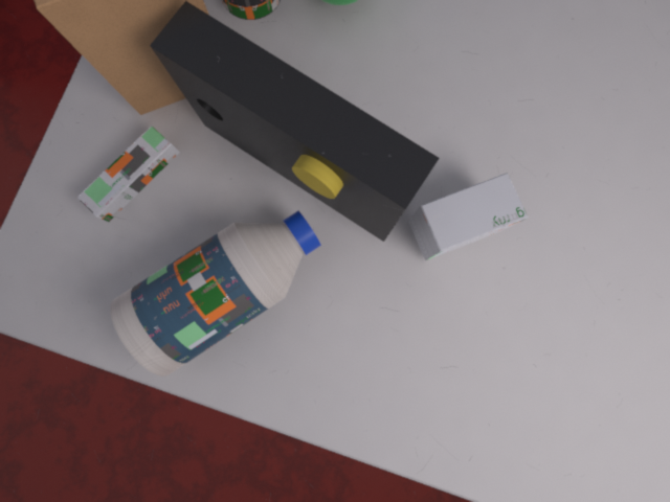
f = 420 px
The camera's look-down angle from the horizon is 81°.
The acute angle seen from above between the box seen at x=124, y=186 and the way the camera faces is 43°.
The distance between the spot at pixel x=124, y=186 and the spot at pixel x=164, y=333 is 12.8 centimeters.
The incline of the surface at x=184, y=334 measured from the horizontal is 36°.
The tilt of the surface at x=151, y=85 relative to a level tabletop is 90°.
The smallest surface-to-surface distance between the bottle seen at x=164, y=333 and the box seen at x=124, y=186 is 6.8 centimeters.
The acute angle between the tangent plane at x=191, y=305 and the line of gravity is 77°.
